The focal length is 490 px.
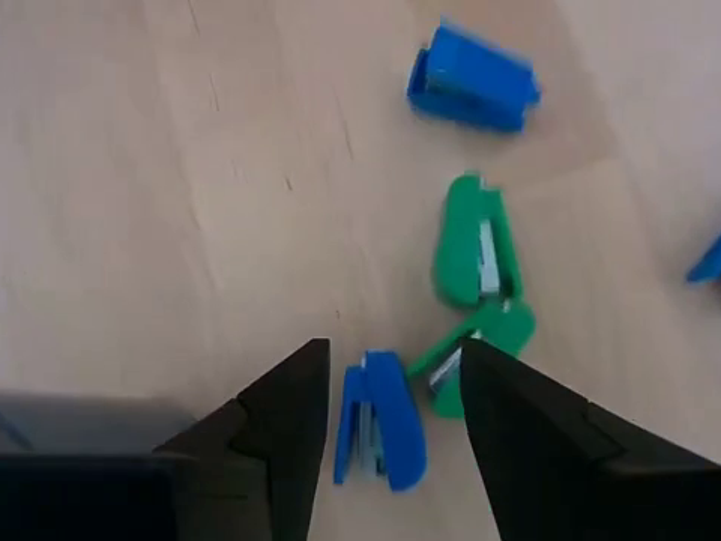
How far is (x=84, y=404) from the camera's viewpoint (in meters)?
0.162

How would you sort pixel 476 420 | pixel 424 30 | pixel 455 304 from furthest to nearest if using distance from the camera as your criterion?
pixel 424 30 → pixel 455 304 → pixel 476 420

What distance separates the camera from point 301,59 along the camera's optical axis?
0.581 feet

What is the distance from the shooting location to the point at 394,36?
0.175 meters

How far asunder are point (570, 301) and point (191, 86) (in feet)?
0.502

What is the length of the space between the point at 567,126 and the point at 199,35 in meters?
0.138

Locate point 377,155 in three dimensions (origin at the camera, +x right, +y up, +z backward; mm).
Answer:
(6, 40, -169)

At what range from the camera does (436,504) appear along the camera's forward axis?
5.85 inches

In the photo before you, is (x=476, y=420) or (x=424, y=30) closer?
(x=476, y=420)

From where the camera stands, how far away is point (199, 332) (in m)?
0.163

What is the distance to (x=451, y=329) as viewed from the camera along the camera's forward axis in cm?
15.7

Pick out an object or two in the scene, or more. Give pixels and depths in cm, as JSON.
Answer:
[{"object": "small blue stapler", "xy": [380, 421], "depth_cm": 13.8}]

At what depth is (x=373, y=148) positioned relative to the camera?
16.9 cm

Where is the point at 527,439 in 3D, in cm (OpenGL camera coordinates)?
(2.5, -2.6, -7.4)

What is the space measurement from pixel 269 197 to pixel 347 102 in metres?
0.044

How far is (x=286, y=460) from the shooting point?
65 millimetres

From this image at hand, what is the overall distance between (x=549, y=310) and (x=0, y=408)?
0.189 meters
